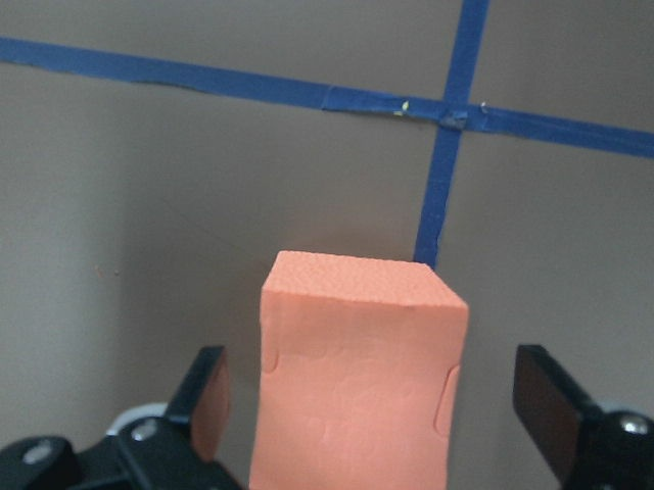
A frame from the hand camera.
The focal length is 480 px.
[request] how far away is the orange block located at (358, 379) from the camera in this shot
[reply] about 13.3 cm
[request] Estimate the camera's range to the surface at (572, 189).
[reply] about 18.9 cm
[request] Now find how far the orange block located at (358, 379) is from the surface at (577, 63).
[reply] about 14.5 cm
